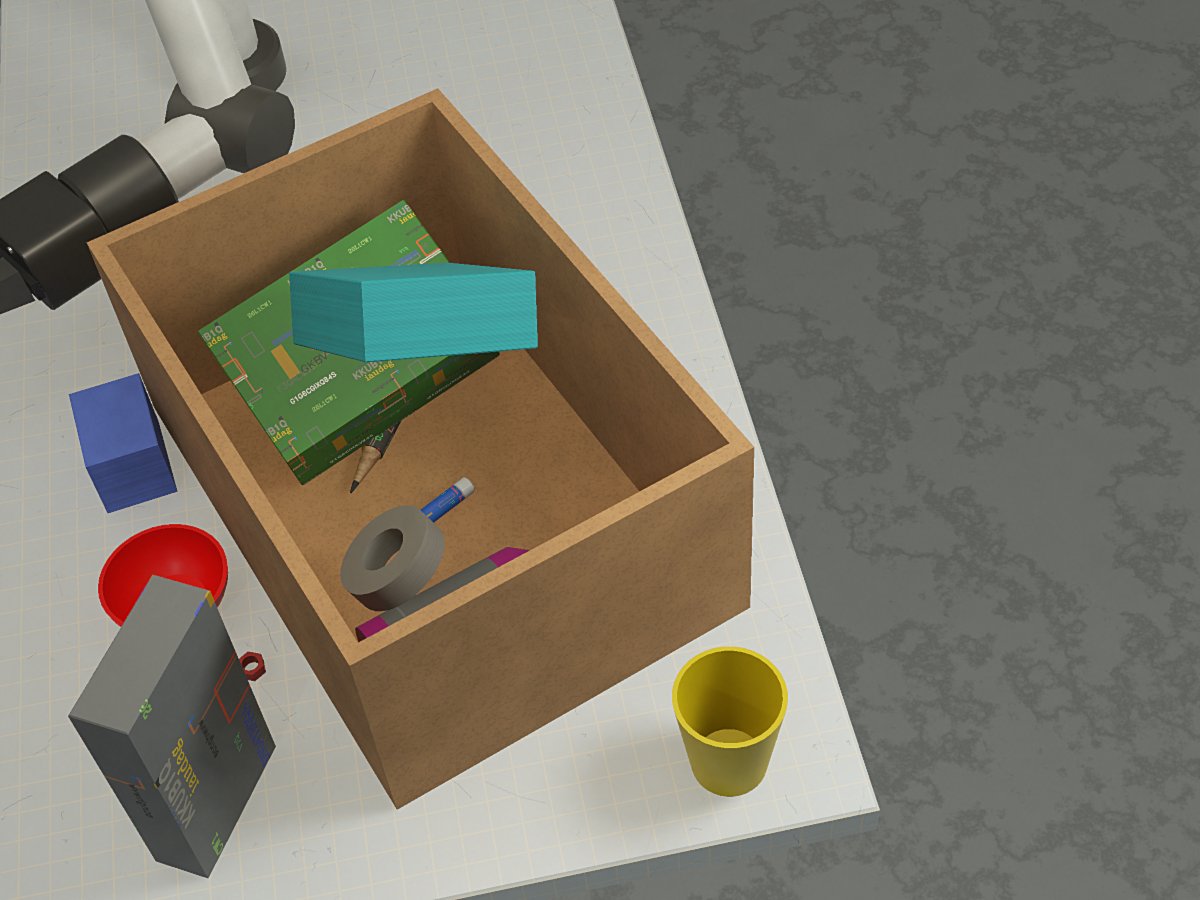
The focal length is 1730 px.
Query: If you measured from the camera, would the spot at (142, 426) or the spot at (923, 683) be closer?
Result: the spot at (142, 426)
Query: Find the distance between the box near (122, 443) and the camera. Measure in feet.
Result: roughly 3.8 feet
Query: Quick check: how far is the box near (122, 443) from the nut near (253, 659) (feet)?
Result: roughly 0.6 feet
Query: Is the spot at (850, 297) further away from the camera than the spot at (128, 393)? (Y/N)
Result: Y
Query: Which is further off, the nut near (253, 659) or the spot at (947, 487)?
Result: the spot at (947, 487)
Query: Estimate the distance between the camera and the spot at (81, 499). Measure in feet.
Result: roughly 4.0 feet
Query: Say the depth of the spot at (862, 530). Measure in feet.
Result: roughly 6.7 feet
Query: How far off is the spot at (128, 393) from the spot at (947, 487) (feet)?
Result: roughly 3.8 feet
